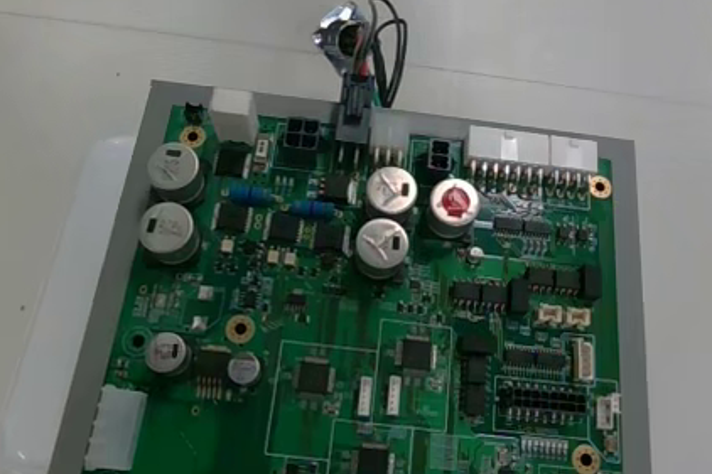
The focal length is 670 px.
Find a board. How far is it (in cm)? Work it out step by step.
Location: (466, 390)
Endpoints: (123, 305), (617, 359)
Apparent size = sqrt((617 - 123)^2 + (359 - 305)^2) = 497 px
Real size: about 17.3 cm
Depth = focal length * real size / apparent size = 670 * 17.3 / 497 = 23.3 cm
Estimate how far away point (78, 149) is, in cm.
39.3
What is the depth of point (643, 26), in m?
0.48
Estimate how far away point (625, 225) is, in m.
0.25
